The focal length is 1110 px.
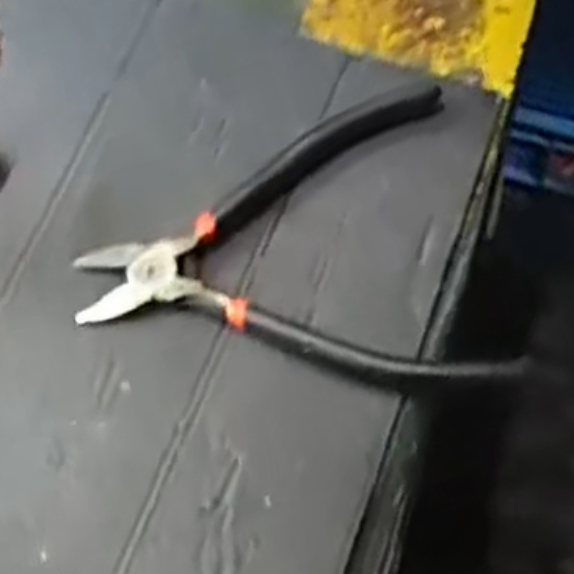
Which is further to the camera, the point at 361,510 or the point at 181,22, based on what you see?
the point at 181,22

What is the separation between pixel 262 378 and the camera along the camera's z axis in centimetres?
38.0

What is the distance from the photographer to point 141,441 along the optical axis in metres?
0.375

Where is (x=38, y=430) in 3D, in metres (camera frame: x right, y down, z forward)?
(-0.084, 0.048, 0.374)

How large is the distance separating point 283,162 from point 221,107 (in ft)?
0.141

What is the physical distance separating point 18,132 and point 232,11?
0.102m

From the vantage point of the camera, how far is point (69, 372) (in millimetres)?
383

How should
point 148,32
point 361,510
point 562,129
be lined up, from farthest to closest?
point 562,129 → point 148,32 → point 361,510

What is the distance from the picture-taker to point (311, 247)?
0.406 meters

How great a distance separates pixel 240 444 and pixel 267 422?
0.012 meters

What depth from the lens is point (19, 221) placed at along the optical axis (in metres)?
0.416

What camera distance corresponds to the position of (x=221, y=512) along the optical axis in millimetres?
357

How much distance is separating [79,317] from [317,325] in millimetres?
84

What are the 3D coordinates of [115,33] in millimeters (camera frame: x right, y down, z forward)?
(-69, -102, 447)

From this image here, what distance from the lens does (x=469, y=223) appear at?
1.337 ft

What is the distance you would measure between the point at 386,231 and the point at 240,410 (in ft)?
0.286

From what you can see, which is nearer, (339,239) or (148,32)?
(339,239)

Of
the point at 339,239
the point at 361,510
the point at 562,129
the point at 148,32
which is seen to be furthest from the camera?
the point at 562,129

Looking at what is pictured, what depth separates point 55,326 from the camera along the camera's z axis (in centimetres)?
38.9

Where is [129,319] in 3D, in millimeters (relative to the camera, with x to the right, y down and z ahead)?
(-55, 11, 389)

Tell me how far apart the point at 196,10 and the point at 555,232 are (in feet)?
1.972

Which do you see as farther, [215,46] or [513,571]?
[513,571]

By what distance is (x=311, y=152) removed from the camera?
0.413 meters
